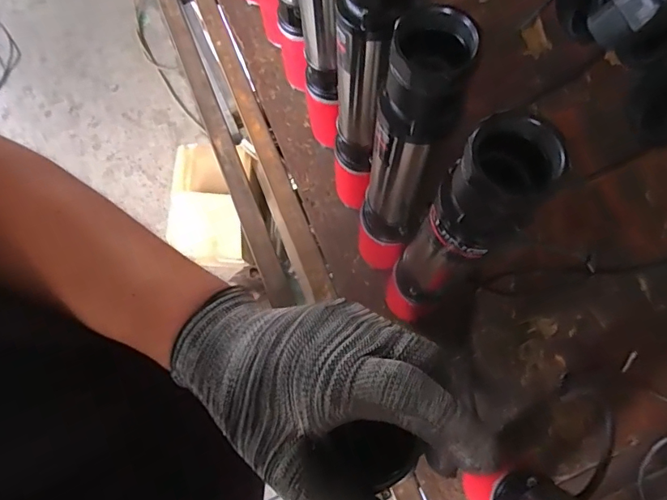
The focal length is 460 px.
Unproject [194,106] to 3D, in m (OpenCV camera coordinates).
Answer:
(-0.506, -0.522, 1.658)

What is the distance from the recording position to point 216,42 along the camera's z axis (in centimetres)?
80.2

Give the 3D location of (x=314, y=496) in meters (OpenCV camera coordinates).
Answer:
(-0.009, 0.110, 0.213)

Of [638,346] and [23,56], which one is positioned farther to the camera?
[23,56]

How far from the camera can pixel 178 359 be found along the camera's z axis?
0.856 feet

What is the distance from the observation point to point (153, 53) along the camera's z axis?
1681 millimetres

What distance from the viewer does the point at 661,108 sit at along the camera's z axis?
0.353m

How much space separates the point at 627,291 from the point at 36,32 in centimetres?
206.8

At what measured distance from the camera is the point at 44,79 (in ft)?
5.572

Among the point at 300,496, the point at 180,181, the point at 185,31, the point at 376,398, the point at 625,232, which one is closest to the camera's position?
the point at 376,398

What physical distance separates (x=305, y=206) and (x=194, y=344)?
0.477 m

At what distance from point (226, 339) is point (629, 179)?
27.68 inches

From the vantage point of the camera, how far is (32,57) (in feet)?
5.543

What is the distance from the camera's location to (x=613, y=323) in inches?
25.98

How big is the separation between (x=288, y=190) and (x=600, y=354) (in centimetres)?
51.1

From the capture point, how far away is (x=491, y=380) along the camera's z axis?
25.47 inches

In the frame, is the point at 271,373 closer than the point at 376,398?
No

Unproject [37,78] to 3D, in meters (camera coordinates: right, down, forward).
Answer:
(-1.097, -0.638, 1.697)

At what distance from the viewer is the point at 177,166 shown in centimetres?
139.7

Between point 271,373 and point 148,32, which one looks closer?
point 271,373

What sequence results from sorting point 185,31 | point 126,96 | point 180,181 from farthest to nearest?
1. point 126,96
2. point 180,181
3. point 185,31

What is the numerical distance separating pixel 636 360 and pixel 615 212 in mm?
227

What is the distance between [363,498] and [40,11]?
2126 millimetres
